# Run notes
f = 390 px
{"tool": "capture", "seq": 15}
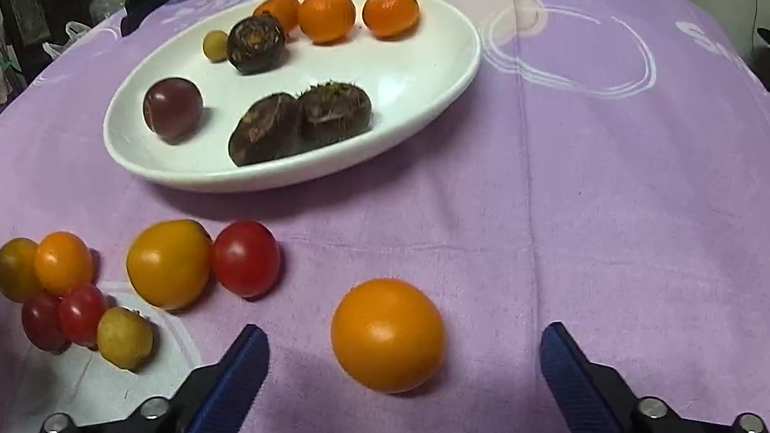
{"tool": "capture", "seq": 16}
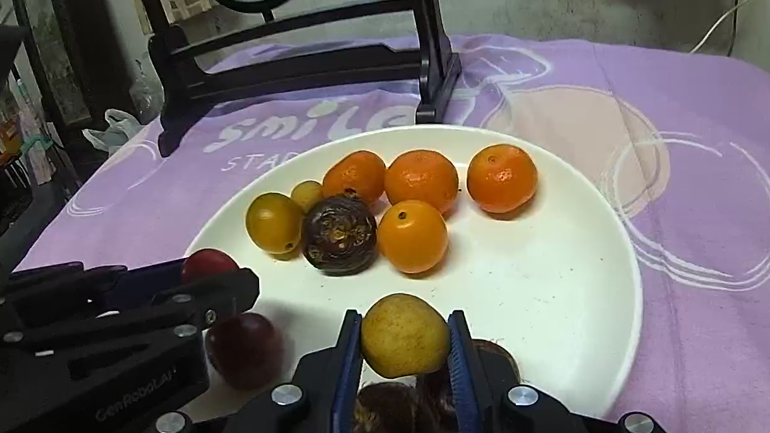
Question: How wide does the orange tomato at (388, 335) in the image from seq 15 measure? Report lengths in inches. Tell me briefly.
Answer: 1.5 inches

